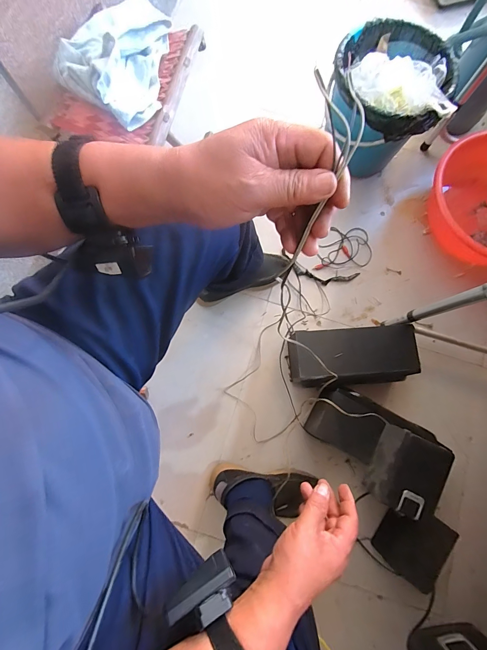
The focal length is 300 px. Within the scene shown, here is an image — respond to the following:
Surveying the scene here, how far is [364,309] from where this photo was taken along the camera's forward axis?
0.836m

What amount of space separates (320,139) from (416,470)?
58.4cm

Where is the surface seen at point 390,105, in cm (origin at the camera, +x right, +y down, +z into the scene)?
(33.6, -50.1, 69.5)

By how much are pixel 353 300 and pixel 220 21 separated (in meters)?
1.206

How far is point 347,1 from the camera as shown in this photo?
3.417ft

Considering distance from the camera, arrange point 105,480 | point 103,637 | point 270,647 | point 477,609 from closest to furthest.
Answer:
1. point 105,480
2. point 270,647
3. point 103,637
4. point 477,609

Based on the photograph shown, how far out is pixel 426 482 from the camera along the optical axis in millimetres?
548

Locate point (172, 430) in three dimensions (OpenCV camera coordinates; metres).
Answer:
(-0.179, 0.268, 0.772)

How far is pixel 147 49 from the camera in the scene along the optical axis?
0.598 meters

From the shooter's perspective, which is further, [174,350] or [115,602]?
[174,350]

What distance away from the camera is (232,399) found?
0.788 metres

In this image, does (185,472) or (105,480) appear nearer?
(105,480)

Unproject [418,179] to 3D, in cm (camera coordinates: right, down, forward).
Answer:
(54.5, -45.3, 94.9)

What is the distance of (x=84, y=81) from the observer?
564 mm

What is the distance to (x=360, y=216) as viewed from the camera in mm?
881

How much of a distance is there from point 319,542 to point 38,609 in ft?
0.845

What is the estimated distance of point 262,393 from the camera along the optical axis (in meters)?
0.787

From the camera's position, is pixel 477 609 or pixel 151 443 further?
pixel 477 609

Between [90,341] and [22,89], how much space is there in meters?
0.618

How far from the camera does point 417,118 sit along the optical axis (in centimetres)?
65.2

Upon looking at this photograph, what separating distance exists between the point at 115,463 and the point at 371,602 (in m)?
0.869

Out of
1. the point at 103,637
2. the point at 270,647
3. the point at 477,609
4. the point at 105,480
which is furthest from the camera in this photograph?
the point at 477,609

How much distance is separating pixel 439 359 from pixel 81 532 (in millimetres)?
879
